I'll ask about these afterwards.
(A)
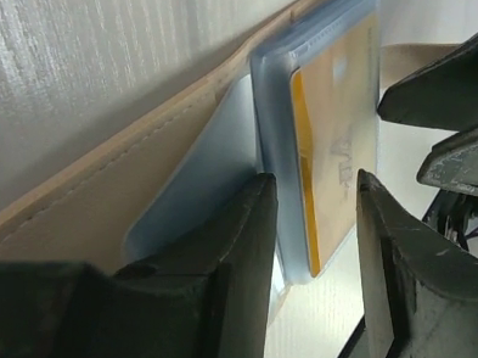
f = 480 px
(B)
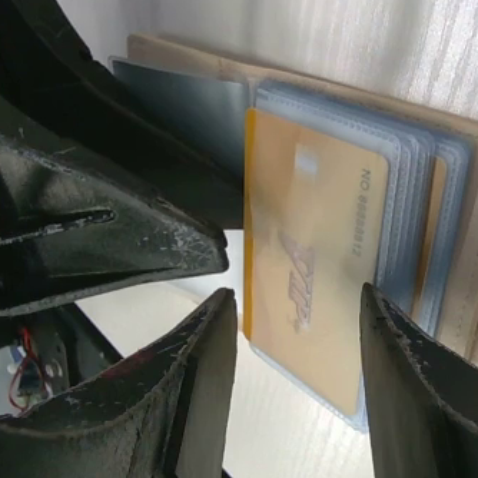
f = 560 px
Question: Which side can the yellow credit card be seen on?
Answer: Right

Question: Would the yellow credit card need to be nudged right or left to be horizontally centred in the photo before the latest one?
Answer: Left

